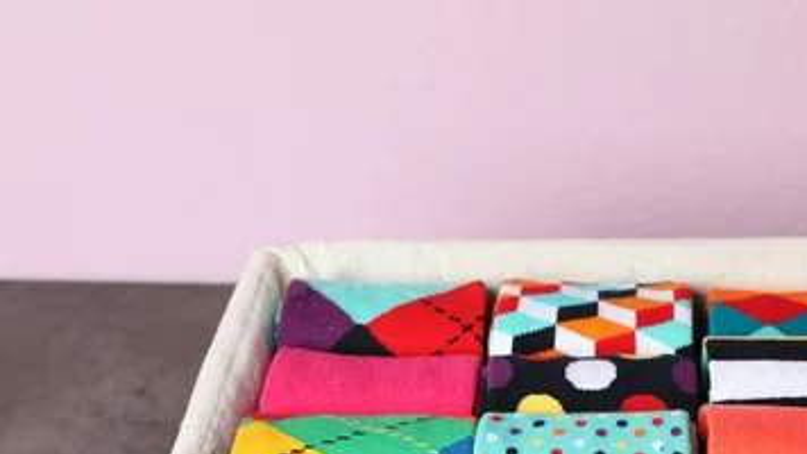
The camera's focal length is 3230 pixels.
[INFO] the multicolored argyle sock seen at (352, 452) to the spot at (227, 439) straight line: 0.2 feet
[INFO] distance camera to the multicolored argyle sock seen at (352, 452): 4.0 feet
[INFO] the spot at (368, 17) depth value: 5.1 feet
[INFO] the spot at (384, 291) range from camera: 4.4 feet
